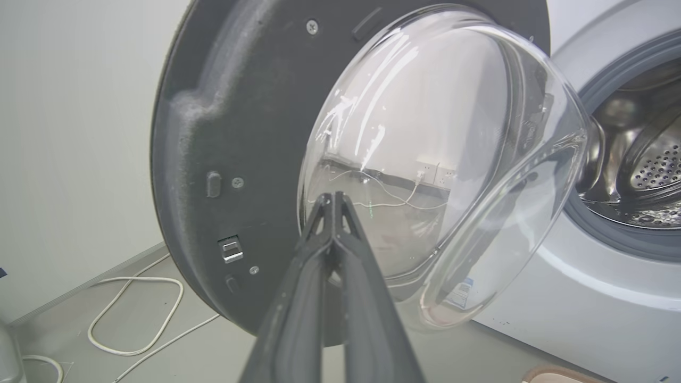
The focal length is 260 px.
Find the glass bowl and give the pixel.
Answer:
[436,160]

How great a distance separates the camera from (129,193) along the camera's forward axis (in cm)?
73.5

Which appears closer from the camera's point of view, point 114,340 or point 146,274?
point 114,340

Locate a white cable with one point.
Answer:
(133, 319)

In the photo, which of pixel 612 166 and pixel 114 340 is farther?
pixel 114 340

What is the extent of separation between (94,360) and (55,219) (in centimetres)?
35.5

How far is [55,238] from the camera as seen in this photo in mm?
622

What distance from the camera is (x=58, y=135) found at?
0.571 m

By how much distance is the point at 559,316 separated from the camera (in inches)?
19.42

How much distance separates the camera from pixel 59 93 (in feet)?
1.803

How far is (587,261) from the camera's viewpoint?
44.5 cm

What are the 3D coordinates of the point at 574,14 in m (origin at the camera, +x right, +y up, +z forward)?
(0.314, 0.227, 0.326)

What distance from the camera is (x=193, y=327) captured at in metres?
0.654

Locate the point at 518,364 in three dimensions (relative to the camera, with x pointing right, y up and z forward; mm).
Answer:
(390, -393, 545)

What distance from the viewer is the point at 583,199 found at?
429 mm

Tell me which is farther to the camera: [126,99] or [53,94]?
[126,99]

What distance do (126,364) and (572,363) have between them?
3.222 feet

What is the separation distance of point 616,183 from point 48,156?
45.00 inches

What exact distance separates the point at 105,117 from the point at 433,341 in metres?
0.968
